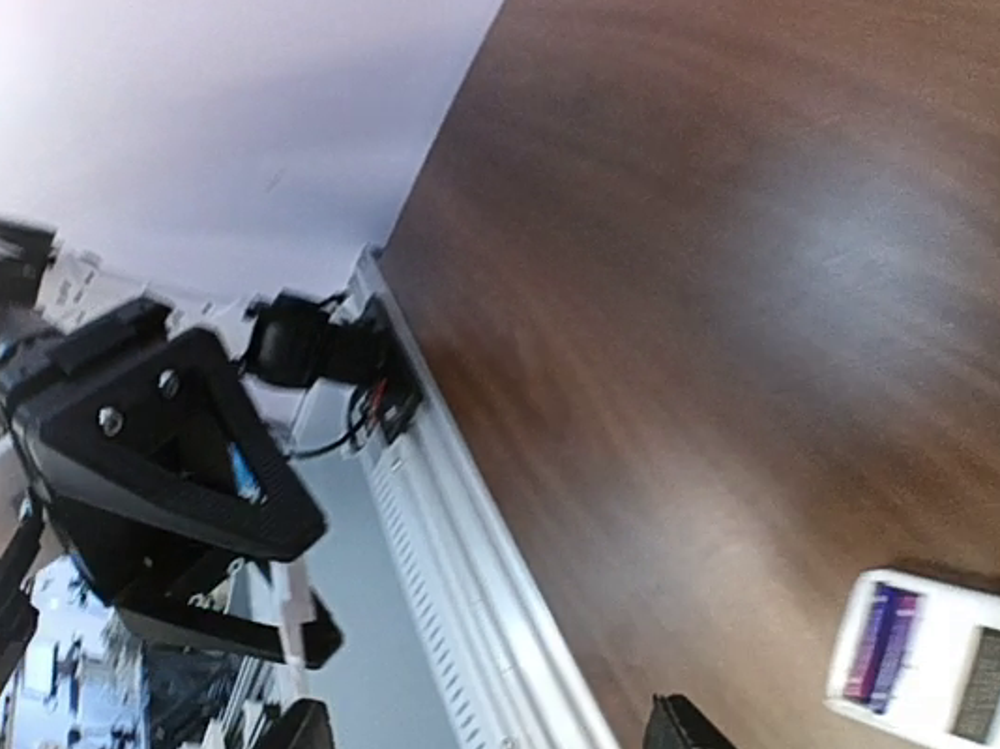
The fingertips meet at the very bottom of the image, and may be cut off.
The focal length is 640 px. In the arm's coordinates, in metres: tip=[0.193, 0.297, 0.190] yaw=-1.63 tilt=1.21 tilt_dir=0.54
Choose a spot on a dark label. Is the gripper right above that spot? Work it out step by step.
Dark label: at (997, 645)
Going straight down, the gripper lands at: (887, 664)
Error right in the picture ≈ 0.041 m
Error up in the picture ≈ -0.002 m
Picture right, in the arm's axes = (cos(yaw), sin(yaw)) = (cos(-1.63), sin(-1.63)) = (-0.059, -0.998)
Picture up, in the arm's axes = (-sin(yaw), cos(yaw)) = (0.998, -0.059)
Move = error right × picture right + error up × picture up = 0.041 × (-0.059, -0.998) + (-0.002) × (0.998, -0.059) = (-0.004, -0.041) m
Target = tip + move = (0.193, 0.297) + (-0.004, -0.041) = (0.189, 0.256) m
Distance to move = √((-0.004)² + (-0.041)²) = 0.041 m
Lined up (within 0.02 m)? 0.041 ≥ 0.02, so no
